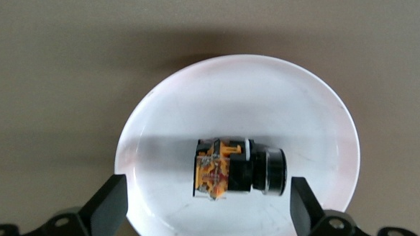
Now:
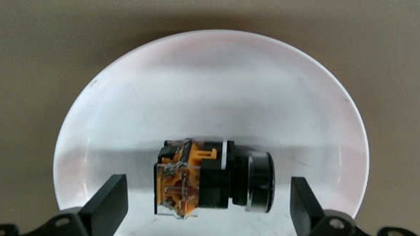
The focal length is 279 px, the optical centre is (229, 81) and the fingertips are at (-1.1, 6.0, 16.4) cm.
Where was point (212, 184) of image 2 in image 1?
[238, 172]
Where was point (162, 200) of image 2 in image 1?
[199, 185]
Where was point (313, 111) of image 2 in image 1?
[316, 116]
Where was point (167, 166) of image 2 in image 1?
[204, 158]
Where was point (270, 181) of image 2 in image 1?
[283, 171]
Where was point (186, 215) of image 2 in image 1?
[217, 197]
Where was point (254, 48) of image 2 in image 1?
[270, 67]
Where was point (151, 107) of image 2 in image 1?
[189, 112]
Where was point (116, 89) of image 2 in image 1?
[163, 98]
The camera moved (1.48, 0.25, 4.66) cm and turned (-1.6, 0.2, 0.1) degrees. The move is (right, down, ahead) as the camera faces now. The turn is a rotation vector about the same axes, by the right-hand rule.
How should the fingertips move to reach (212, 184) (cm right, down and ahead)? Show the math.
Match in image 1: (238, 172)
Lens distortion: small
Without the rotation = (238, 172) rotated by (1.6, -0.2, -0.1) degrees = (237, 163)
Disparity in x = 237 − 212 = 25 px
Pixels from centre = 237 − 229 = 8 px
Depth = (focal length × move right − pixels from centre × move ahead) / disparity = (279 × 1.48 − 8 × 4.66) / 25 = (412.92 − 37.28) / 25 = 375.64 / 25 = 15.0 cm
Right of the camera = (x − centre x) × depth / focal length = (212 − 229) × 15.0 / 279 = -0.9 cm
Down from the camera = (y − centre y) × depth / focal length = (184 − 81) × 15.0 / 279 = 5.5 cm
From the fingertips = (right, down, depth) − fingertips = (-0.9, 5.5, 15.0) − (-1.1, 6.0, 16.4) = (0.2, -0.5, -1.4) cm
Between the fingers? yes
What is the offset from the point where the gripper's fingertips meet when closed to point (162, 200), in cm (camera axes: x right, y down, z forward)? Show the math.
Match in image 1: (199, 185)
Lens distortion: small
Without the rotation = (199, 185) rotated by (1.6, -0.2, -0.1) degrees = (198, 176)
Disparity in x = 198 − 162 = 36 px
Pixels from centre = 198 − 229 = -31 px
Depth = (focal length × move right − pixels from centre × move ahead) / disparity = (279 × 1.48 − (-31) × 4.66) / 36 = (412.92 − (-144.46)) / 36 = 557.38 / 36 = 15.5 cm
Right of the camera = (x − centre x) × depth / focal length = (162 − 229) × 15.5 / 279 = -3.7 cm
Down from the camera = (y − centre y) × depth / focal length = (200 − 81) × 15.5 / 279 = 6.6 cm
From the fingertips = (right, down, depth) − fingertips = (-3.7, 6.6, 15.5) − (-1.1, 6.0, 16.4) = (-2.6, 0.6, -0.9) cm
Between the fingers? maybe
